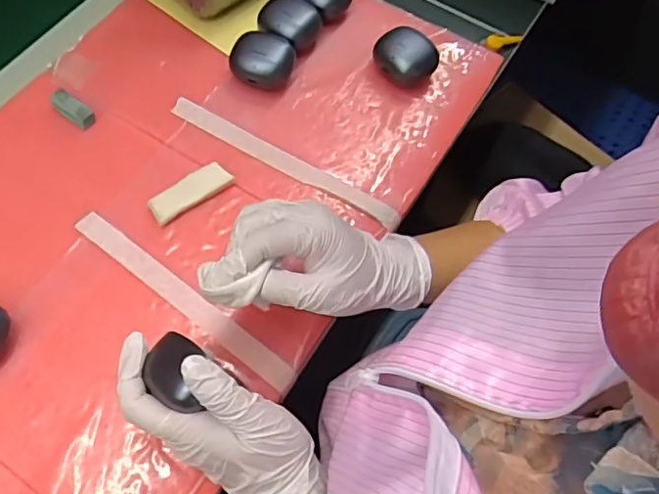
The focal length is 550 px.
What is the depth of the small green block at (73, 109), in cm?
48.0
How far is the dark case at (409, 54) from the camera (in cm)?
52.0
